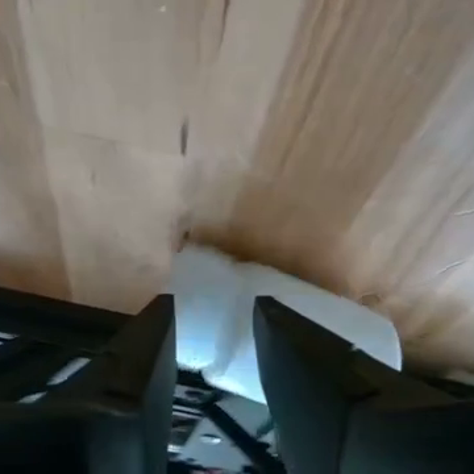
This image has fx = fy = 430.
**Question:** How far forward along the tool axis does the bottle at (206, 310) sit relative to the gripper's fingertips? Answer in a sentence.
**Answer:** In the pointing direction, the distance still to close between the jaws and the bottle at (206, 310) is 20 mm.

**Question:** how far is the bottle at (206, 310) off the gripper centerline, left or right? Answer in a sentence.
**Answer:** With respect to the gripper tips, the lateral displacement of the bottle at (206, 310) is 3 mm to the left.

